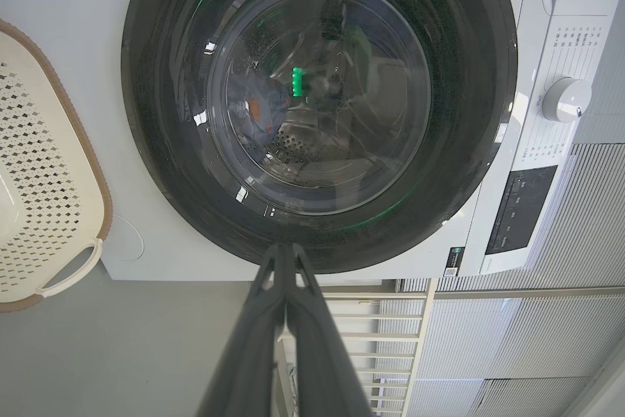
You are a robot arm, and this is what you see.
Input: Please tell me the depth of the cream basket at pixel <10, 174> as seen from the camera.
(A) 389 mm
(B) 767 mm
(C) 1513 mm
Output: (A)
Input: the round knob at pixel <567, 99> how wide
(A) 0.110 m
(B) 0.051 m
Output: (B)
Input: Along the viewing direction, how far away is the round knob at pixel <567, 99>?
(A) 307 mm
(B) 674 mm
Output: (A)
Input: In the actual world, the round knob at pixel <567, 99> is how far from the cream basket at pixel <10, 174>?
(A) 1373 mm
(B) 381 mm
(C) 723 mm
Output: (C)
